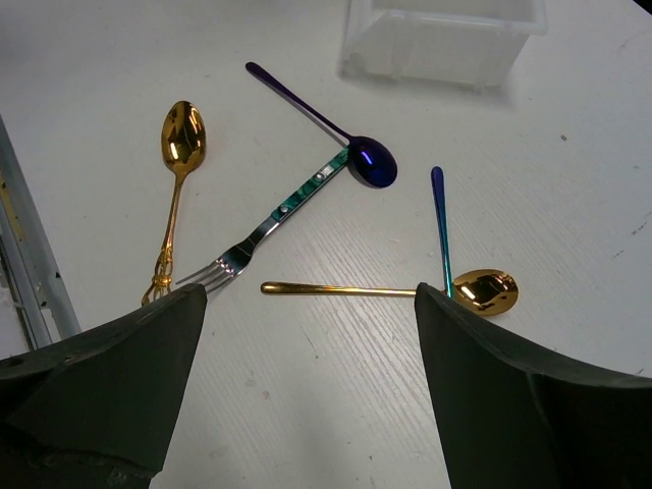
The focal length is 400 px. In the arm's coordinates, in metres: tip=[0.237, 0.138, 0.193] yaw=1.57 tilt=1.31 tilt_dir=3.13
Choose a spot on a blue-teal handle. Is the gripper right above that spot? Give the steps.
Blue-teal handle: at (440, 229)
Where the gripper would land: (310, 365)
Gap right in the picture ~ 0.114 m
Gap up in the picture ~ 0.119 m
Picture right, in the arm's axes = (cos(yaw), sin(yaw)) = (cos(1.57), sin(1.57)) = (0.001, 1.000)
Picture up, in the arm's axes = (-sin(yaw), cos(yaw)) = (-1.000, 0.001)
Move = gap right * picture right + gap up * picture up = 0.114 * (0.001, 1.000) + 0.119 * (-1.000, 0.001) = (-0.119, 0.114) m
New position = tip + move = (0.237, 0.138) + (-0.119, 0.114) = (0.118, 0.252) m
Distance to move = sqrt((-0.119)**2 + 0.114**2) = 0.165 m
Lined up (within 0.02 m)? 0.165 >= 0.02, so no
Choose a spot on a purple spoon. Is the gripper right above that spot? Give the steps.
Purple spoon: at (373, 163)
Where the gripper would land: (310, 365)
Gap right in the picture ~ 0.054 m
Gap up in the picture ~ 0.181 m
Picture right, in the arm's axes = (cos(yaw), sin(yaw)) = (cos(1.57), sin(1.57)) = (0.001, 1.000)
Picture up, in the arm's axes = (-sin(yaw), cos(yaw)) = (-1.000, 0.001)
Move = gap right * picture right + gap up * picture up = 0.054 * (0.001, 1.000) + 0.181 * (-1.000, 0.001) = (-0.181, 0.054) m
New position = tip + move = (0.237, 0.138) + (-0.181, 0.054) = (0.056, 0.192) m
Distance to move = sqrt((-0.181)**2 + 0.054**2) = 0.189 m
Lined up (within 0.02 m)? 0.189 >= 0.02, so no
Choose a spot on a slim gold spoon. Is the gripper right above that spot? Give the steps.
Slim gold spoon: at (335, 289)
Where the gripper would land: (310, 365)
Gap right in the picture ~ 0.020 m
Gap up in the picture ~ 0.062 m
Picture right, in the arm's axes = (cos(yaw), sin(yaw)) = (cos(1.57), sin(1.57)) = (0.001, 1.000)
Picture up, in the arm's axes = (-sin(yaw), cos(yaw)) = (-1.000, 0.001)
Move = gap right * picture right + gap up * picture up = 0.020 * (0.001, 1.000) + 0.062 * (-1.000, 0.001) = (-0.062, 0.020) m
New position = tip + move = (0.237, 0.138) + (-0.062, 0.020) = (0.175, 0.158) m
Distance to move = sqrt((-0.062)**2 + 0.020**2) = 0.065 m
Lined up (within 0.02 m)? 0.065 >= 0.02, so no
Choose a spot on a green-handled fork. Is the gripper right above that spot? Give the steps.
Green-handled fork: at (275, 219)
Where the gripper would land: (310, 365)
Gap right in the picture ~ -0.034 m
Gap up in the picture ~ 0.123 m
Picture right, in the arm's axes = (cos(yaw), sin(yaw)) = (cos(1.57), sin(1.57)) = (0.001, 1.000)
Picture up, in the arm's axes = (-sin(yaw), cos(yaw)) = (-1.000, 0.001)
Move = gap right * picture right + gap up * picture up = -0.034 * (0.001, 1.000) + 0.123 * (-1.000, 0.001) = (-0.123, -0.034) m
New position = tip + move = (0.237, 0.138) + (-0.123, -0.034) = (0.114, 0.104) m
Distance to move = sqrt((-0.123)**2 + (-0.034)**2) = 0.128 m
Lined up (within 0.02 m)? 0.128 >= 0.02, so no
